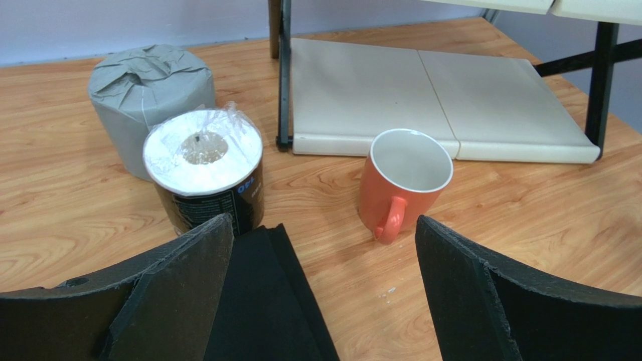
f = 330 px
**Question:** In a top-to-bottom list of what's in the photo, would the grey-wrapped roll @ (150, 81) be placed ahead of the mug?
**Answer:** yes

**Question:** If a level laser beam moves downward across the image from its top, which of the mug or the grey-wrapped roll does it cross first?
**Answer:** the grey-wrapped roll

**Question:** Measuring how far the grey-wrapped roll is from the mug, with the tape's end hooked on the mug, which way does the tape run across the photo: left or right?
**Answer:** left

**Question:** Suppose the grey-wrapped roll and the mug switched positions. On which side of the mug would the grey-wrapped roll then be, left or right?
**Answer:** right

